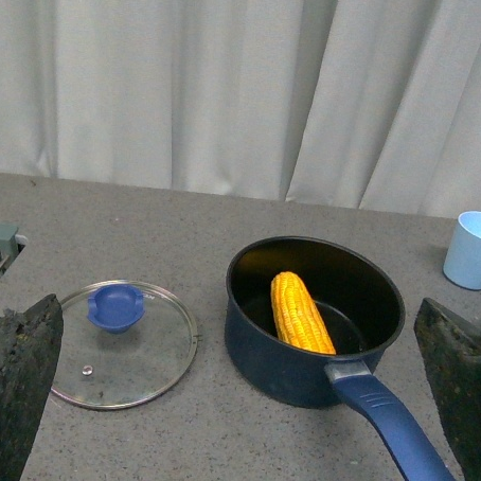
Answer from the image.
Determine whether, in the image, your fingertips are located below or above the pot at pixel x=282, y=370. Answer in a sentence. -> The fingertips appear above the pot at pixel x=282, y=370 in the image.
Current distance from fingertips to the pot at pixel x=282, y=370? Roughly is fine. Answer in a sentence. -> The pot at pixel x=282, y=370 is located 29 cm from the end effector's fingertips.
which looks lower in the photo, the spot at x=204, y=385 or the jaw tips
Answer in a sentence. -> The spot at x=204, y=385 is lower in the photo.
